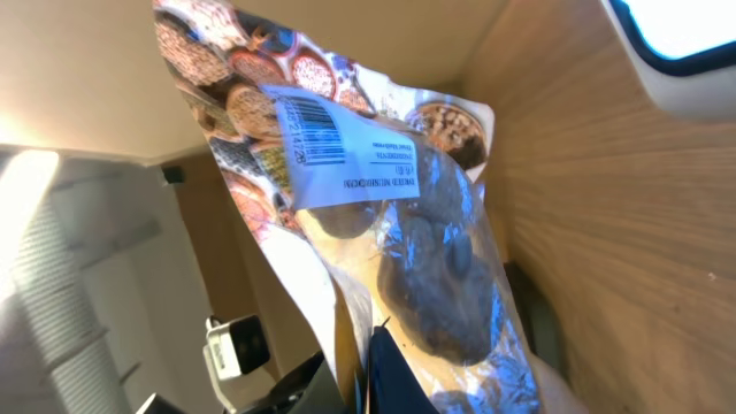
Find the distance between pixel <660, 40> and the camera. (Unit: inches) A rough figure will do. 4 in
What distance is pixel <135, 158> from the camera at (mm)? 905 mm
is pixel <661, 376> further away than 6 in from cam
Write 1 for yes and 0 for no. 1
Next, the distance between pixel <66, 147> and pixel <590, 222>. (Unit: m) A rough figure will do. 0.85 m
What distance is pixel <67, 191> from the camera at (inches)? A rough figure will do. 79 in
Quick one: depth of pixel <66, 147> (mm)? 691 mm
